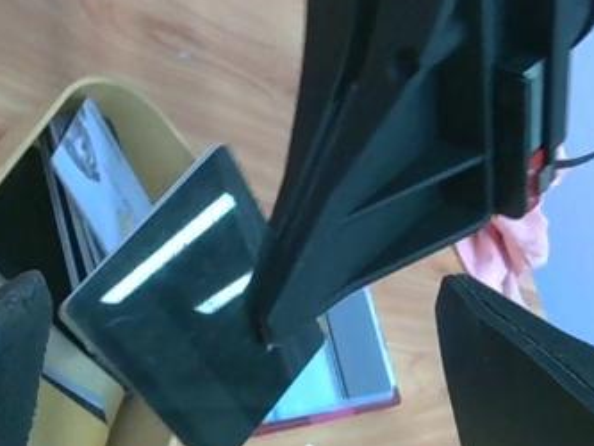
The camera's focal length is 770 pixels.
[request] Is the spot at <585, 100> nearer to the camera than the spot at <247, 405>, or the other way round? Tell me briefly.
[reply] The spot at <247, 405>, it seems.
[request] Estimate depth: the spot at <239, 391>. Report lengths in mm. Tell me briefly.
[reply] Looks like 211 mm.
[request] Estimate the distance between the camera and the spot at <314, 231>. Report lengths in mm. Tell me briefly.
[reply] It's 205 mm away.
[request] What distance is there between the spot at <585, 100> and the spot at <247, 405>, in mm? Tell me briefly.
[reply] About 756 mm.
[request] How far apart, point to point, are the spot at <239, 391> and the spot at <366, 223>, in mm? Tell me briefly.
[reply] roughly 58 mm
[request] How far off is the spot at <366, 223> from whoever took this picture, in mm? Tell me briefly.
[reply] Close to 218 mm.
[request] Less than 400 mm between the lens and the spot at <122, 316>? (yes/no)
[reply] yes
